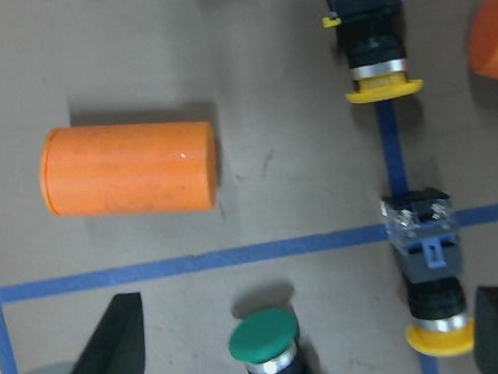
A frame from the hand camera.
Input: Q: in the gripper frame, how should the end effector translate to align with the plain orange cylinder at column 154, row 167? Report lengths in cm. Format: JSON Use signs: + is right and down.
Output: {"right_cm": -6.5, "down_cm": -1.8}
Input: Operator question: is the green button at column 267, row 333 on the right of the gripper? Format: JSON
Output: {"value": false}
Input: Looking through the gripper camera, what's the vertical distance between the gripper's aim line and the green button at column 267, row 333? Report lengths in cm. Format: JSON Use signs: + is down.
Output: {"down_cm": 7.7}
Input: how far ahead of the gripper tips is the plain orange cylinder at column 154, row 167 along its axis
Report lengths in cm. Format: JSON
Output: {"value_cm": 10.1}
Input: How far should the end effector advance along its axis to be level with the green button at column 267, row 333? Report lengths in cm. Format: JSON
Output: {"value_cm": 12.1}
